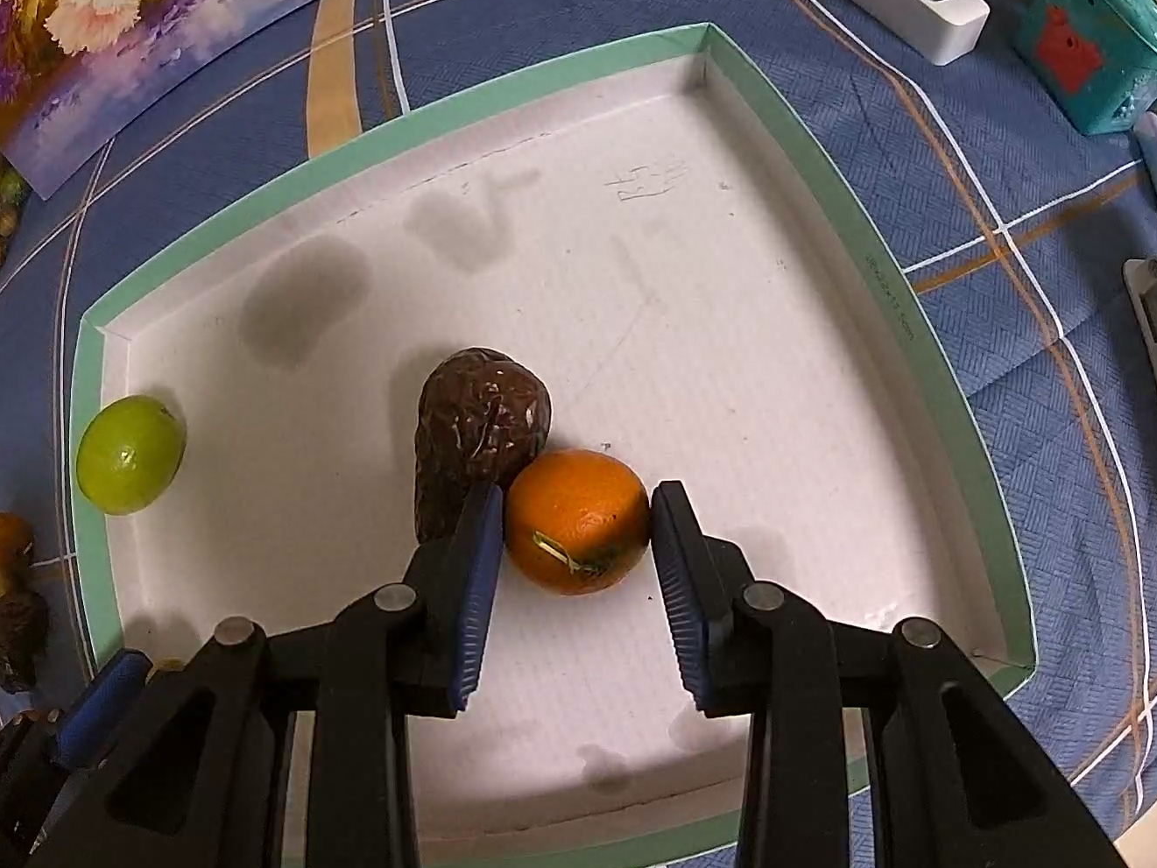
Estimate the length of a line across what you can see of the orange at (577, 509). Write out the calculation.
Real span ≈ 3.3 cm
Endpoints: (577, 449), (577, 595)
Span in the image = 595 − 449 = 146 px
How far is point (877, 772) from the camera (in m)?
0.051
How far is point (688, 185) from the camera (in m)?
0.171
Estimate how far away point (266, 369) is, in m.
0.172
